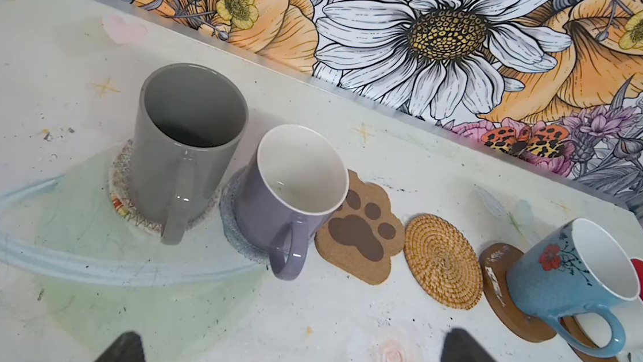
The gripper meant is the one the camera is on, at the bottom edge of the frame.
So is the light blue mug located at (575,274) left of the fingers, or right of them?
right
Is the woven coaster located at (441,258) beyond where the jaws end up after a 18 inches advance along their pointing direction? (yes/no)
No
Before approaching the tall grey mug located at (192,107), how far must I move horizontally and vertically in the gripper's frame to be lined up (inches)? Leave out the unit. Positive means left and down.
[3.4, 1.7]
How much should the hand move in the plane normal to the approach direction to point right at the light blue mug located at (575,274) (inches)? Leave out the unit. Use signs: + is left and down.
[-11.1, 7.9]
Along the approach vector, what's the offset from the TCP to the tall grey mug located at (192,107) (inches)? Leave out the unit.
9.8
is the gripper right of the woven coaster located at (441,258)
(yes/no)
No
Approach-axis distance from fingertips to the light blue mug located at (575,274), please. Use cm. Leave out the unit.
22.0
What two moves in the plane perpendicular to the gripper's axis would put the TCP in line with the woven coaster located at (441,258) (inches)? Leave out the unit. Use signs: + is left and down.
[-7.0, 9.4]
